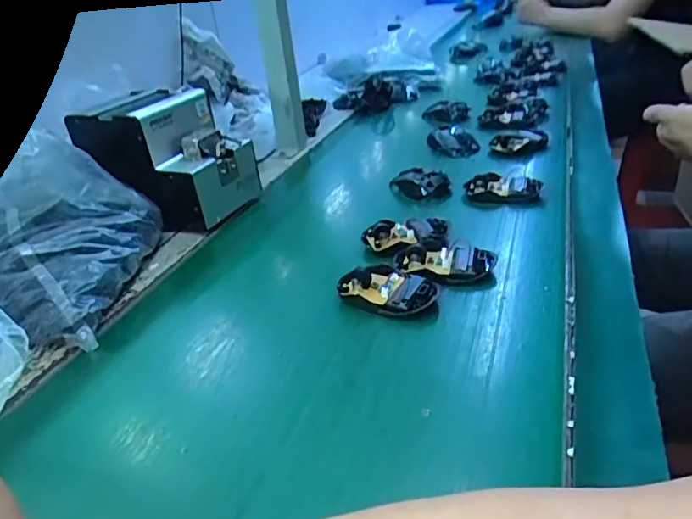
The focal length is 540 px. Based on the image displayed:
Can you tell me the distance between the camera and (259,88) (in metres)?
1.083

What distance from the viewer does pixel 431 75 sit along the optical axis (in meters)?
1.276

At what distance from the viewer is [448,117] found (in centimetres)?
103.0

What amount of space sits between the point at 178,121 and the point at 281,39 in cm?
25.9

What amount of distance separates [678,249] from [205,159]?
808 millimetres

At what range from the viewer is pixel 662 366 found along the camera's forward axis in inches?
24.88

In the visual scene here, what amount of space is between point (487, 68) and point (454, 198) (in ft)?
2.573

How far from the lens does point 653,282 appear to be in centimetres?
94.9

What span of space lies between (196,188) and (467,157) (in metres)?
0.423

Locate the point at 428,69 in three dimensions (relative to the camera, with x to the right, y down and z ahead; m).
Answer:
(0.195, -0.448, 1.283)

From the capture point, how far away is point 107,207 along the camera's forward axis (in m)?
0.587

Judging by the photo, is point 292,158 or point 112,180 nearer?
point 112,180

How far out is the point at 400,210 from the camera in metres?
0.705

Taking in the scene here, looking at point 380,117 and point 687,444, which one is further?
point 380,117

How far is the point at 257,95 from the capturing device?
3.423 ft

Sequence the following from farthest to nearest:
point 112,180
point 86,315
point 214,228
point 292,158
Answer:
1. point 292,158
2. point 214,228
3. point 112,180
4. point 86,315

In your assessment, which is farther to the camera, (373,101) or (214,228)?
(373,101)

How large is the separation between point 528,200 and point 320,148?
494 mm

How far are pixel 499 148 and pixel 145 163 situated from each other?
0.506m

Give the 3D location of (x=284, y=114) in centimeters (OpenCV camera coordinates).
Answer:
(-10.2, -24.1, 90.5)

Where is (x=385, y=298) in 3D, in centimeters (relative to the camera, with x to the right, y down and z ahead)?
(3.6, 3.6, 49.3)

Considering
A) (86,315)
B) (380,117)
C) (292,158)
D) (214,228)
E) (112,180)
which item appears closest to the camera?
(86,315)

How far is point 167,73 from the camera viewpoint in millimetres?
1029
